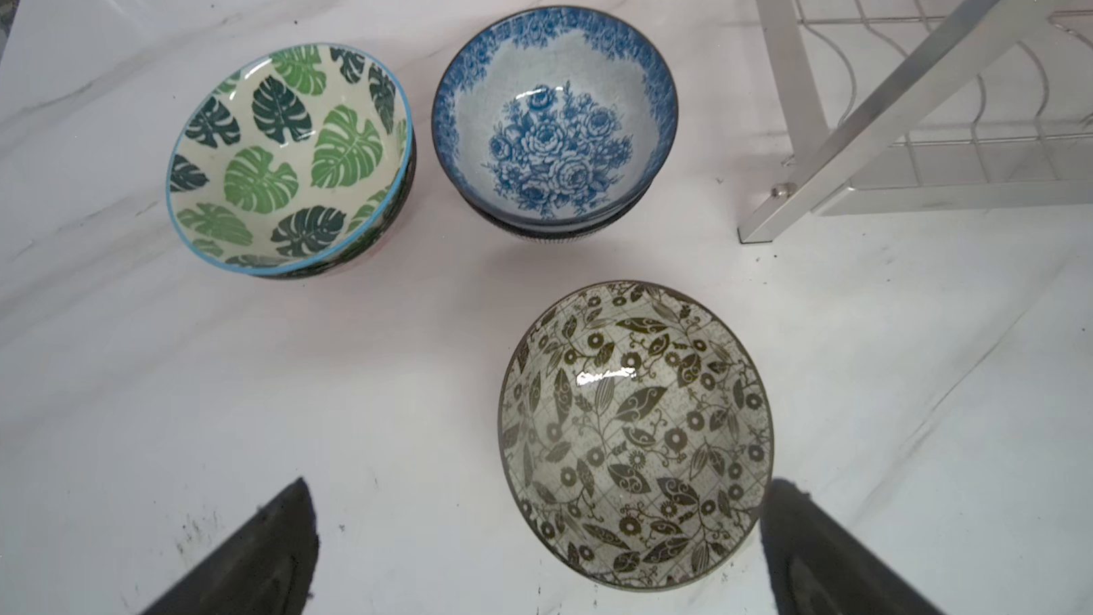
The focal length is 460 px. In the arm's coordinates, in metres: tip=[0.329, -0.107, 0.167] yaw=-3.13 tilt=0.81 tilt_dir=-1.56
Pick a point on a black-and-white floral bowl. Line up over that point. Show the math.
Black-and-white floral bowl: pixel (635, 437)
Going straight down, the gripper lands at: (540, 464)
Error right in the picture: about 0.047 m
Error up in the picture: about 0.009 m
Picture right, in the arm's axes = (cos(yaw), sin(yaw)) = (cos(-3.13), sin(-3.13)) = (-1.000, -0.012)
Picture up, in the arm's axes = (-sin(yaw), cos(yaw)) = (0.012, -1.000)
Move = error right * picture right + error up * picture up = 0.047 * (-1.000, -0.012) + 0.009 * (0.012, -1.000) = (-0.047, -0.010) m
Goal = tip + move = (0.329, -0.107) + (-0.047, -0.010) = (0.282, -0.117) m
Length of the move = sqrt((-0.047)^2 + (-0.010)^2) = 0.048 m
Lined up before moving (within 0.02 m)? 0.048 >= 0.02, so no
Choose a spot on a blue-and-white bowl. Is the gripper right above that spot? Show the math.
Blue-and-white bowl: pixel (555, 118)
Going straight down, the gripper lands at: (540, 464)
Error right in the picture: about 0.009 m
Error up in the picture: about 0.172 m
Picture right, in the arm's axes = (cos(yaw), sin(yaw)) = (cos(-3.13), sin(-3.13)) = (-1.000, -0.012)
Picture up, in the arm's axes = (-sin(yaw), cos(yaw)) = (0.012, -1.000)
Move = error right * picture right + error up * picture up = 0.009 * (-1.000, -0.012) + 0.172 * (0.012, -1.000) = (-0.007, -0.172) m
Goal = tip + move = (0.329, -0.107) + (-0.007, -0.172) = (0.322, -0.279) m
Length of the move = sqrt((-0.007)^2 + (-0.172)^2) = 0.172 m
Lined up (within 0.02 m)? 0.172 >= 0.02, so no
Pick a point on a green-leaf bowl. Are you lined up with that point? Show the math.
Green-leaf bowl: pixel (289, 156)
Going straight down, the gripper lands at: (540, 464)
Error right in the picture: about -0.144 m
Error up in the picture: about 0.152 m
Picture right, in the arm's axes = (cos(yaw), sin(yaw)) = (cos(-3.13), sin(-3.13)) = (-1.000, -0.012)
Picture up, in the arm's axes = (-sin(yaw), cos(yaw)) = (0.012, -1.000)
Move = error right * picture right + error up * picture up = -0.144 * (-1.000, -0.012) + 0.152 * (0.012, -1.000) = (0.146, -0.150) m
Goal = tip + move = (0.329, -0.107) + (0.146, -0.150) = (0.475, -0.257) m
Length of the move = sqrt(0.146^2 + (-0.150)^2) = 0.209 m
Lined up (within 0.02 m)? 0.209 >= 0.02, so no
